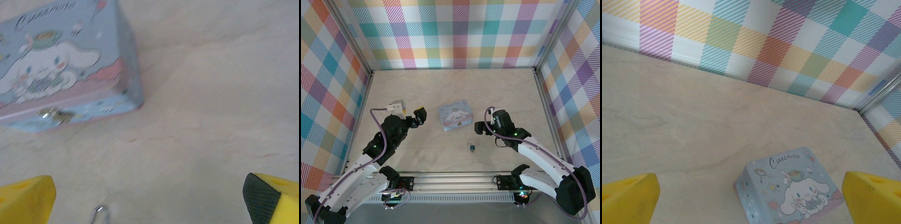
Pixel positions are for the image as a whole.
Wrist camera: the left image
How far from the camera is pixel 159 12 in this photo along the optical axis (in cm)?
26.6

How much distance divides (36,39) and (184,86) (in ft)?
0.565

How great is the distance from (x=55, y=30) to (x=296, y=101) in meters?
0.258

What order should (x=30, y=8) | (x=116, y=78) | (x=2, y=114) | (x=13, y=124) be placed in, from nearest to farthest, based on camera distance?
(x=116, y=78) < (x=2, y=114) < (x=13, y=124) < (x=30, y=8)

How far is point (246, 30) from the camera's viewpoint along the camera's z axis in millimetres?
225

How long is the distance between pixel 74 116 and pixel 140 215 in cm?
13.0

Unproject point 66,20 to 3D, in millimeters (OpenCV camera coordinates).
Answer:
(-88, -97, 199)

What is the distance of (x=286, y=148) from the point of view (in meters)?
0.181

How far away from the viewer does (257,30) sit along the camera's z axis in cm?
22.2

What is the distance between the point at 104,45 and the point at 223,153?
0.519ft

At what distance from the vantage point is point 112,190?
0.695ft

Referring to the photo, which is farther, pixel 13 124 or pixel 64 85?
pixel 13 124

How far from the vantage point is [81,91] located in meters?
0.169

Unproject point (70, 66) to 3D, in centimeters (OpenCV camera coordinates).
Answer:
(-7.6, -4.4, 18.0)

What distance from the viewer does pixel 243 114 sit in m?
0.200

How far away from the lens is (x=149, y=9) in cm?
27.3

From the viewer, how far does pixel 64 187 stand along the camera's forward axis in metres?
0.228

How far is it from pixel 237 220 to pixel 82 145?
0.186m

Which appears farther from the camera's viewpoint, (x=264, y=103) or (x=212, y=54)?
(x=212, y=54)

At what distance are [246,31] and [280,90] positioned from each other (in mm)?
81

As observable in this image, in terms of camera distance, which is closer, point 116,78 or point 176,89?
point 116,78

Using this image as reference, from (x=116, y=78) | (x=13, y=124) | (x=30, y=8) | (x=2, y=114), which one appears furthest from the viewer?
(x=30, y=8)

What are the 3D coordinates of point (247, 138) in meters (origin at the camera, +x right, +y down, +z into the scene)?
(0.099, 0.027, 0.192)
